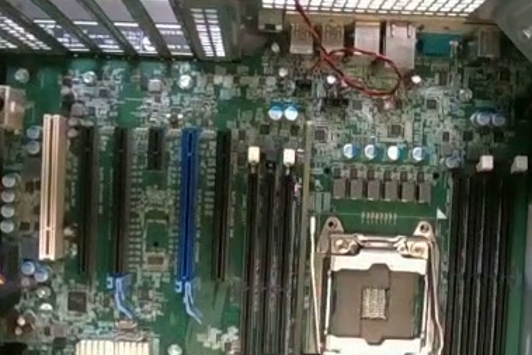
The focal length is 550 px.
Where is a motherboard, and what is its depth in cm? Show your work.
Position in the image: (208, 215)
Endpoints: (2, 234), (523, 227)
Size in the image = sqrt((523 - 2)**2 + (234 - 227)**2) = 521 px
Physical size ~ 31.8 cm
Depth = focal length * physical size / size in the image = 550 * 31.8 / 521 = 33.6 cm
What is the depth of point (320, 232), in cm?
33.6
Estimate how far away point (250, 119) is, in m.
0.34
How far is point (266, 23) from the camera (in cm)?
30.7
